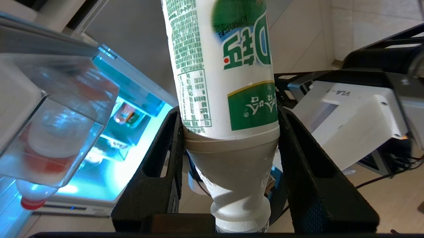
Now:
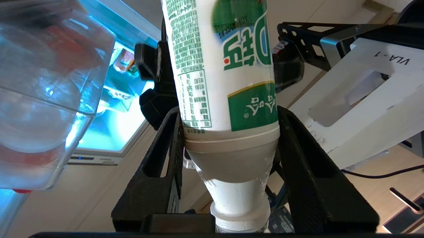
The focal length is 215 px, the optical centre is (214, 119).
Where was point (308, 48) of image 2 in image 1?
[282, 93]
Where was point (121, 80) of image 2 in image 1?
[119, 132]
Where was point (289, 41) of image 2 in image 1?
hidden
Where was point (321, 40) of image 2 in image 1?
[288, 85]
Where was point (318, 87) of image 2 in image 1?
hidden
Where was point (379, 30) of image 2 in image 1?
[328, 74]
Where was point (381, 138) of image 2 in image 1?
[341, 155]
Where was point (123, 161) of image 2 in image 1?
hidden
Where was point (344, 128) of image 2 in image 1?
hidden
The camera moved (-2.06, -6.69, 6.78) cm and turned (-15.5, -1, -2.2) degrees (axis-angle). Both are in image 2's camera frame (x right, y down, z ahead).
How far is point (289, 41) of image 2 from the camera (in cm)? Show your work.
Same point in image 1: hidden, so can't triangulate
Depth ~ 64.1 cm
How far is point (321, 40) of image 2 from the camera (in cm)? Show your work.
Same point in image 1: (288, 85)
Lens distortion: small
With the camera's turn undone = (288, 85) rotated by (15.5, 1, 2.2) degrees = (301, 24)
Disparity in x = 301 - 321 = -20 px
Pixels from centre = 301 - 214 = 87 px
Depth = (focal length * move right - pixels from centre * move ahead) / disparity = (215 * (-2.06) - 87 * 6.78) / (-20) = (-442.9 - 589.86) / (-20) = -1032.76 / (-20) = 51.6 cm
